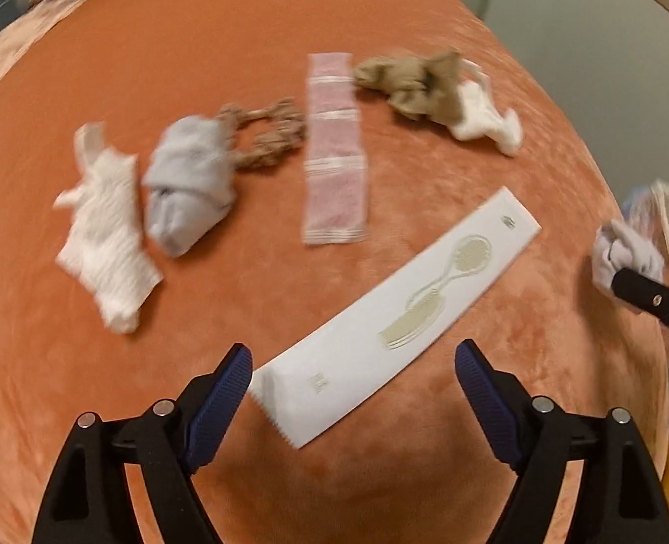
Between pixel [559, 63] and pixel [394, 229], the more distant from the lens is pixel [559, 63].
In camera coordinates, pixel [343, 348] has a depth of 15.4 cm.
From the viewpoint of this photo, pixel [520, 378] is 15.0 cm away.
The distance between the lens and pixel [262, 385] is 14.4 cm.
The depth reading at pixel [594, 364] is 15.1 cm.
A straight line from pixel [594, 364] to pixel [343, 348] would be 18.2 cm long.
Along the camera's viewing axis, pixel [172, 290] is 16.0 cm out.
